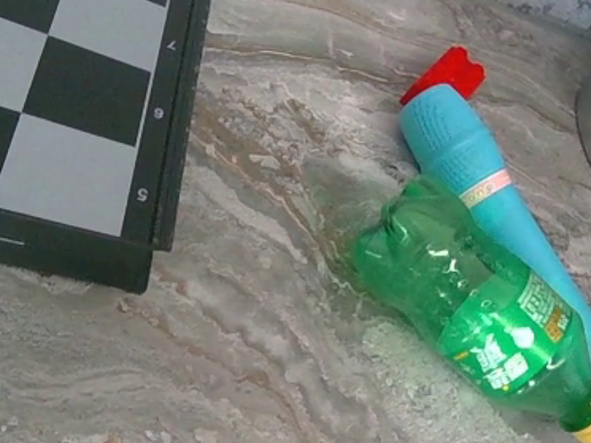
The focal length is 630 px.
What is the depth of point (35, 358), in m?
0.223
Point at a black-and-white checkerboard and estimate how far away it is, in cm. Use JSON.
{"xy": [26, 15], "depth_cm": 23.6}
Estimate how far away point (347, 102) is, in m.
0.370
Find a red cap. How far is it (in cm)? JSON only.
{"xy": [453, 70], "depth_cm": 40.2}
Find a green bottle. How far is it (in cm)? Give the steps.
Position in the image: (477, 304)
Opposite edges: (459, 369), (540, 279)
Size in the image = √((540 − 459)² + (369 − 279)²) = 121 px
Actual size ≈ 5.6 cm
Distance = focal length × actual size ÷ size in the image = 630 × 5.6 ÷ 121 = 29.2 cm
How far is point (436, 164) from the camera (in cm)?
35.0
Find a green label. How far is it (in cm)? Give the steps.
Position in the image: (506, 332)
Opposite edges: (466, 373), (550, 288)
Size in the image = √((550 − 466)² + (373 − 288)²) = 120 px
Actual size ≈ 5.5 cm
Distance = focal length × actual size ÷ size in the image = 630 × 5.5 ÷ 120 = 28.9 cm
